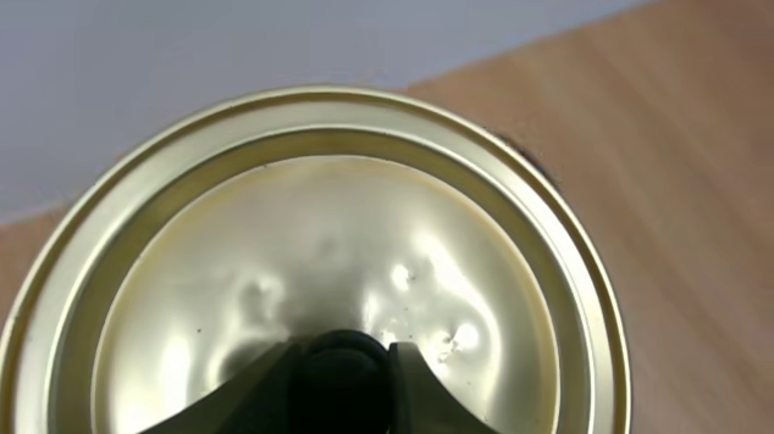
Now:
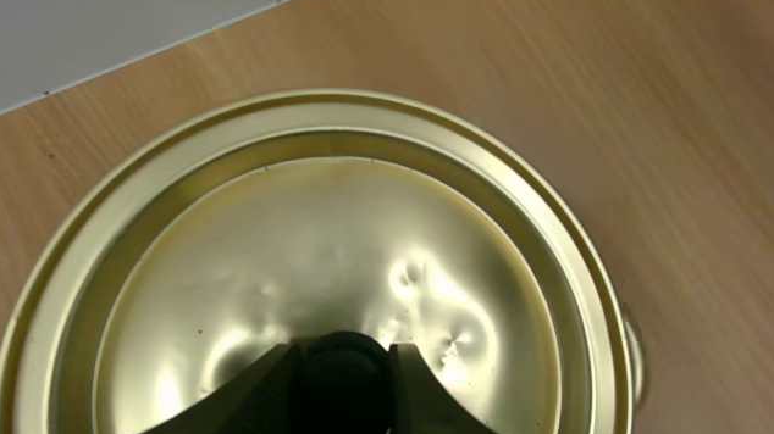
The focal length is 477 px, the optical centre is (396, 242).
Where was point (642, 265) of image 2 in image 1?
hidden
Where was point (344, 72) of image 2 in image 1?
hidden
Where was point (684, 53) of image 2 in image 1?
[639, 167]
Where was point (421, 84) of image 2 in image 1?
hidden
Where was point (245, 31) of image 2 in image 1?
hidden
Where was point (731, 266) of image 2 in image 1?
[689, 363]
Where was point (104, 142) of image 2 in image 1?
hidden
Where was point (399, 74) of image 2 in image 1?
hidden
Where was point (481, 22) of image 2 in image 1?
hidden
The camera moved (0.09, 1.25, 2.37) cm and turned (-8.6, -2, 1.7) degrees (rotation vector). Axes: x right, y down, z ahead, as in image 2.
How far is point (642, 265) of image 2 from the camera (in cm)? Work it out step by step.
Match in image 1: hidden, so can't triangulate
Depth ≈ 27.4 cm
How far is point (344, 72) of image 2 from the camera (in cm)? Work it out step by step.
Match in image 1: hidden, so can't triangulate
Depth ≈ 28.1 cm
